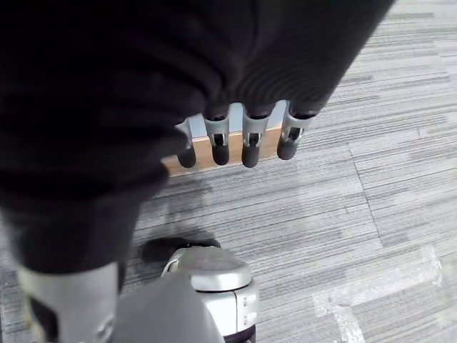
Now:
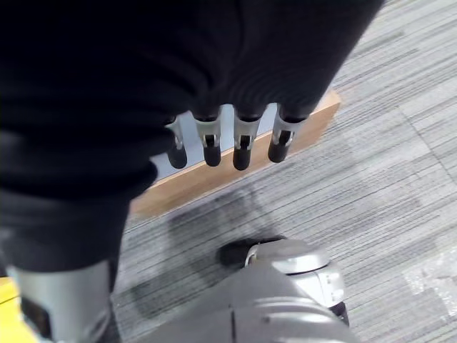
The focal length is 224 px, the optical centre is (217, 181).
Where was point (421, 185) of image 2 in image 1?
[347, 219]
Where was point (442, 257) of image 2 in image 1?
[347, 287]
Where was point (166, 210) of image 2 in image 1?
hidden
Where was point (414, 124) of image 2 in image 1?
[356, 164]
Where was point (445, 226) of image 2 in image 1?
[356, 261]
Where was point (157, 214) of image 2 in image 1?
hidden
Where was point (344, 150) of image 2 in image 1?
[292, 171]
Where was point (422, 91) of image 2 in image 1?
[371, 135]
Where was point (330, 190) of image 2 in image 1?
[270, 205]
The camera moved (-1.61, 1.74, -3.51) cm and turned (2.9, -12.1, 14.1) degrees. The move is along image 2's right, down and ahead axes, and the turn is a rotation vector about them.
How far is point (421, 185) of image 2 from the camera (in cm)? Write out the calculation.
Same point in image 1: (347, 219)
Lens distortion: small
Corrected for the turn = (347, 219) rotated by (-2.9, 12.1, -14.1) degrees = (430, 193)
Parallax in x = 430 - 421 = 9 px, too small to triangulate
Depth by eye ~ 51.2 cm
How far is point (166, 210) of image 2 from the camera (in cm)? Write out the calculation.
Same point in image 1: hidden, so can't triangulate
Depth by eye ~ 58.8 cm
